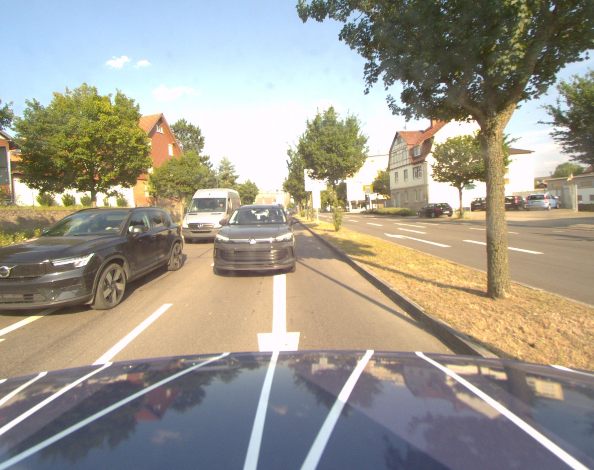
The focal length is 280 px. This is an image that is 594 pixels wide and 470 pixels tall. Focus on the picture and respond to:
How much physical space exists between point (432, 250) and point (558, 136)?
11.5 m

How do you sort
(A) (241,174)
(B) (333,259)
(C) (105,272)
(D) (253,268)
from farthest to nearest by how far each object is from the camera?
(A) (241,174)
(B) (333,259)
(D) (253,268)
(C) (105,272)

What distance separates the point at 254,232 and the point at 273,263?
96cm

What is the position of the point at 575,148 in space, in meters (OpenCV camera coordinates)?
(14.16, -4.51, 15.05)

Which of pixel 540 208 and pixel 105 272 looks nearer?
pixel 105 272

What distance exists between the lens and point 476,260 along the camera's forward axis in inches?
316

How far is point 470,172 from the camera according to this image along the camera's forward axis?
2234cm

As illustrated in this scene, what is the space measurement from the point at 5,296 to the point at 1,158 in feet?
32.5

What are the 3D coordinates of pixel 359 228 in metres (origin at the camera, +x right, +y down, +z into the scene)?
(4.22, -0.54, 19.59)

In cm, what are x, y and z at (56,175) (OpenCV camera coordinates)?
(-1303, -320, 1386)

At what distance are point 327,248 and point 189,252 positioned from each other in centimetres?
539

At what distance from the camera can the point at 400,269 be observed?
21.6ft

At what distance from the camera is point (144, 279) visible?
5.33m

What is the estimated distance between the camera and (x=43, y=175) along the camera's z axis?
12883 millimetres

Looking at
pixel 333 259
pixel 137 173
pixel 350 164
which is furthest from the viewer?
pixel 137 173

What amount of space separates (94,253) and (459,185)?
1031 inches

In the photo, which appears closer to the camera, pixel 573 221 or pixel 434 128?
pixel 434 128

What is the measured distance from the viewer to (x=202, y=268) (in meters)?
7.79

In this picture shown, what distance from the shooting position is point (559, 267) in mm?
7248

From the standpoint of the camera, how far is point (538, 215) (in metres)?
24.1

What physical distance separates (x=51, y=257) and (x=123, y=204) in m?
30.4

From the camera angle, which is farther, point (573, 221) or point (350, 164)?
point (573, 221)

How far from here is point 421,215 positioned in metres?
30.2
